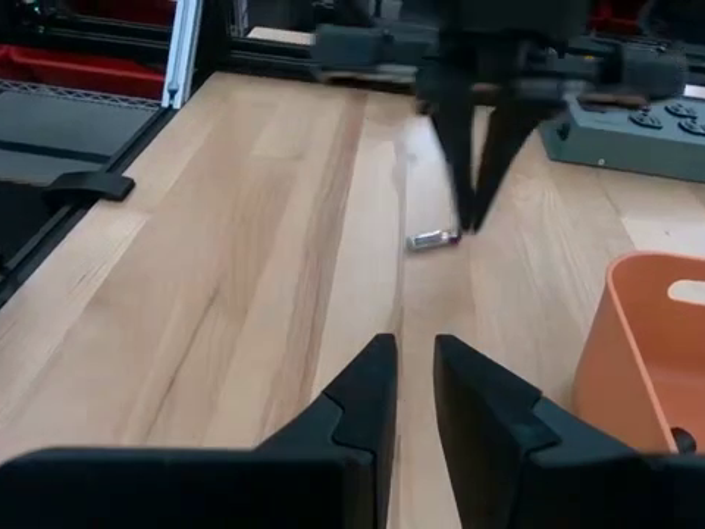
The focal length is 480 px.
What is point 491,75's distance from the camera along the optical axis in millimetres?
233

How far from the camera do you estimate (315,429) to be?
0.063 meters

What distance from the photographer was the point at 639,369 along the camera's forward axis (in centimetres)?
17.0

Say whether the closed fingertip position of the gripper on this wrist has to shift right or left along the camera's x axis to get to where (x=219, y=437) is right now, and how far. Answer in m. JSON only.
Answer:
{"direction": "left", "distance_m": 0.078}

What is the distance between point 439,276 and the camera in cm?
32.6

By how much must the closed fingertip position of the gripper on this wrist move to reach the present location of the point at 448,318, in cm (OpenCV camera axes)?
(4.6, 1.5, 18.8)

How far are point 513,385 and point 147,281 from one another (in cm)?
27.2

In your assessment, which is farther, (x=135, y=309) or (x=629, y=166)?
(x=629, y=166)

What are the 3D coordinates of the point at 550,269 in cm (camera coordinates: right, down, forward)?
(14.4, 0.4, 34.0)

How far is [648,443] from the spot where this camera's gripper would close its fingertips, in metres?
0.107

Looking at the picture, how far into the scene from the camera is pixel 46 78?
4.791ft

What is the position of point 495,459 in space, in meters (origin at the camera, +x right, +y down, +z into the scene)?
(0.021, 0.028, 0.067)

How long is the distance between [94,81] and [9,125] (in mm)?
566

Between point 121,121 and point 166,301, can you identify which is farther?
point 121,121

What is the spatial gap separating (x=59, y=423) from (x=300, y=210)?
0.209m

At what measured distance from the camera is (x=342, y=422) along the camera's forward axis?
0.213 ft

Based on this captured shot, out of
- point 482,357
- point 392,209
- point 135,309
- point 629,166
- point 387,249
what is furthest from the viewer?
point 629,166

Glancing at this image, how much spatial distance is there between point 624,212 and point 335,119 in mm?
290

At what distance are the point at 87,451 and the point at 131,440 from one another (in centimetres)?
21.7

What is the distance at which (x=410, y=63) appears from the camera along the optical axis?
240 millimetres

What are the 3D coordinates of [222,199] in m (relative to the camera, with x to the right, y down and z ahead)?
(-0.100, -0.051, 0.373)

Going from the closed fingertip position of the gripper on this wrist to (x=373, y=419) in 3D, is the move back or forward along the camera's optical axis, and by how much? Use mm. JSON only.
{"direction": "back", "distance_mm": 43}

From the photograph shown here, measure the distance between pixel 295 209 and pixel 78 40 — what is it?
0.402m

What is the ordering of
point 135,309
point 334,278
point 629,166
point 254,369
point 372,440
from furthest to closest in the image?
1. point 629,166
2. point 334,278
3. point 135,309
4. point 254,369
5. point 372,440

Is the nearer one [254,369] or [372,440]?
[372,440]

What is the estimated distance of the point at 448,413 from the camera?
9.0 cm

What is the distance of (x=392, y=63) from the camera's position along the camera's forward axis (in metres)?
0.242
